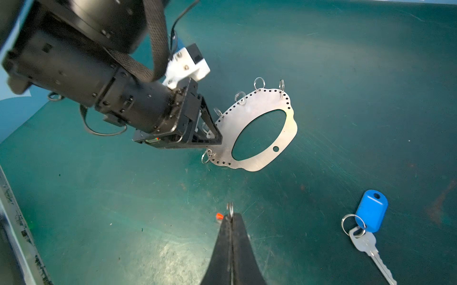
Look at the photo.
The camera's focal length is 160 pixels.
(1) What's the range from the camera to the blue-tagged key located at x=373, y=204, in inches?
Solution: About 7.3 inches.
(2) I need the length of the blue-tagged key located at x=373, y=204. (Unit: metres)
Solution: About 0.042 metres.
